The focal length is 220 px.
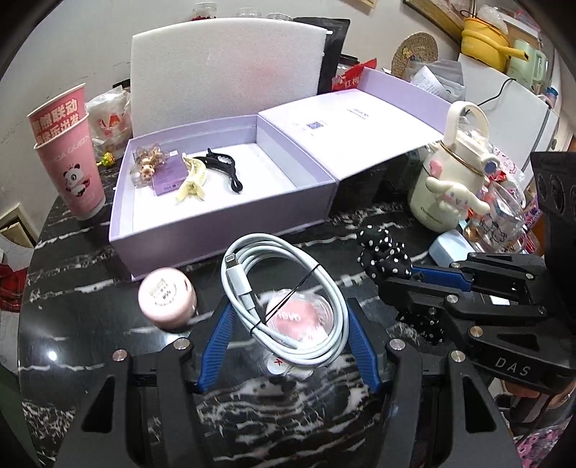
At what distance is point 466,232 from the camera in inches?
10.70

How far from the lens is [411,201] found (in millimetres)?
281

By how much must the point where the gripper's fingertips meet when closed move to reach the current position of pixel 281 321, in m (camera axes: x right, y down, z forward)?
(-0.004, 0.026, 0.035)

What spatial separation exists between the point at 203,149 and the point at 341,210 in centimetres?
24.4

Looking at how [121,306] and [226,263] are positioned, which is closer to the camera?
[226,263]

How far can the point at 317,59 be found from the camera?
0.29 metres

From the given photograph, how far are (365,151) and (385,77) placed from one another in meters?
0.23

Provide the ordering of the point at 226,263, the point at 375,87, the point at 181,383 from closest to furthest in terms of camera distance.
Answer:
1. the point at 181,383
2. the point at 226,263
3. the point at 375,87

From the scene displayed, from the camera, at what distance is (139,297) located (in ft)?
0.48

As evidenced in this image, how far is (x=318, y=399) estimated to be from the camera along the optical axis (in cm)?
13.6

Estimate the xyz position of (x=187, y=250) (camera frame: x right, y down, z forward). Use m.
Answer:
(-0.090, 0.006, 0.186)

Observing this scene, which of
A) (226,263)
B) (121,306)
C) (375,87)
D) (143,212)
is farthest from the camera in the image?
(375,87)

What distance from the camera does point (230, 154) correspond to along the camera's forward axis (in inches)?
12.95

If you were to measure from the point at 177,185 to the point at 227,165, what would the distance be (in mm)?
73

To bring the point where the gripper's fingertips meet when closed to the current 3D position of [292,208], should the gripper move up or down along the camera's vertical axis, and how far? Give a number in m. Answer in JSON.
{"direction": "up", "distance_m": 0.069}

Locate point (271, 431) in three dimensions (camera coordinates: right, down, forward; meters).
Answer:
(-0.011, 0.135, 0.116)

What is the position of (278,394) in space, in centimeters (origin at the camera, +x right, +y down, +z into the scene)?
(-0.7, 11.1, 13.6)

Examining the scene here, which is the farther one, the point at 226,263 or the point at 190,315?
the point at 190,315

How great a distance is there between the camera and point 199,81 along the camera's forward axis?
0.27 m

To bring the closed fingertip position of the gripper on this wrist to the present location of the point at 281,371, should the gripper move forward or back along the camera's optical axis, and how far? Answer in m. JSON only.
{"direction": "back", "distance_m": 0.031}

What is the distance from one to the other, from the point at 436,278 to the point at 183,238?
0.20 m

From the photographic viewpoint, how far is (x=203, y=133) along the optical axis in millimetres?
308

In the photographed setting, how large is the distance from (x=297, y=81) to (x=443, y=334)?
1.365 ft

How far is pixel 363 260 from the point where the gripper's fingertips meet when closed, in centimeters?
5.7

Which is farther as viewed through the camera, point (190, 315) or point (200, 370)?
point (190, 315)

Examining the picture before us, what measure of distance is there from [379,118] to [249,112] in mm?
218

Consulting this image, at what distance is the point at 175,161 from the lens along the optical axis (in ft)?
0.90
